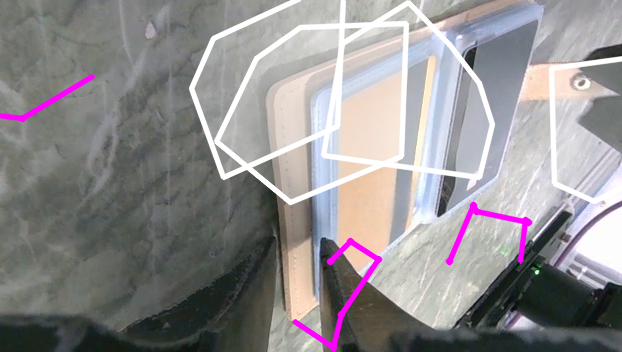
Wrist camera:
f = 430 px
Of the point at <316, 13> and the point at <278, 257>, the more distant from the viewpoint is the point at <278, 257>.
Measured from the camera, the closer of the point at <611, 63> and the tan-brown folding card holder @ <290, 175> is the tan-brown folding card holder @ <290, 175>.
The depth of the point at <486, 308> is 15.9 inches.
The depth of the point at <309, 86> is 4.9 inches.
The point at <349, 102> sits 5.3 inches from the camera.
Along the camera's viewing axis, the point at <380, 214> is 7.0 inches out.
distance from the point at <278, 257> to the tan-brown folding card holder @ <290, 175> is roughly 1.5 inches
